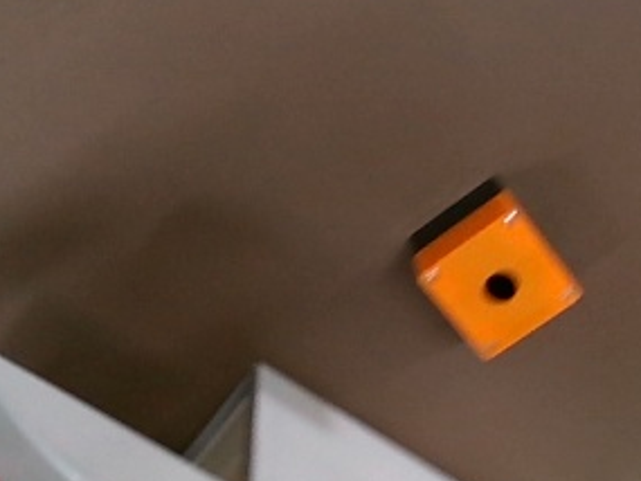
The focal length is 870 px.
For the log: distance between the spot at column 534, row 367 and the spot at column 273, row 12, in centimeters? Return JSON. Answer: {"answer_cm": 32}
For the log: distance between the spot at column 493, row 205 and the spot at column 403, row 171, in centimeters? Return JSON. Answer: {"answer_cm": 7}
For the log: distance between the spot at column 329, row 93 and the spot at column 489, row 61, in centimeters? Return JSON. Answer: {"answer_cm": 10}
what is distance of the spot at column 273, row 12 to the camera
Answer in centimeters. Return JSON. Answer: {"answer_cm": 54}
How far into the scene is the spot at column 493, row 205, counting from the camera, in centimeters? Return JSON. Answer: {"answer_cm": 54}
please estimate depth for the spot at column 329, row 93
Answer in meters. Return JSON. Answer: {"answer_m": 0.56}
